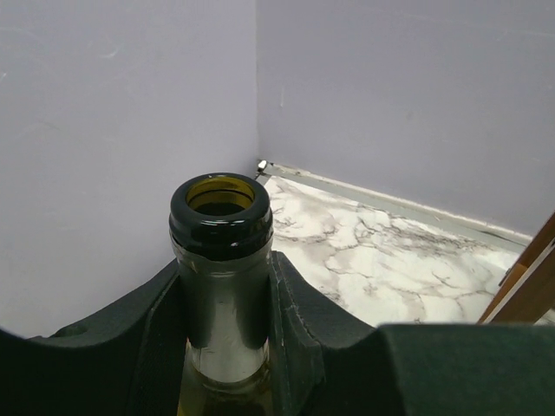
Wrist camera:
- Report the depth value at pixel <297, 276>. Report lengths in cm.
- I'd estimate 11.5 centimeters.
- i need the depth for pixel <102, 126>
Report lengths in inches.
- It's about 11.7 inches away.
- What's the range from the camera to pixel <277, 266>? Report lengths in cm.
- Looks like 12.3 centimeters.
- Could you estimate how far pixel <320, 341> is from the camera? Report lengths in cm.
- Close to 6.3 centimeters.
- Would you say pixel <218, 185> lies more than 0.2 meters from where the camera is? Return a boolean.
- false
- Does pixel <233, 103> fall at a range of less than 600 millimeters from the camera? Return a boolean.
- true
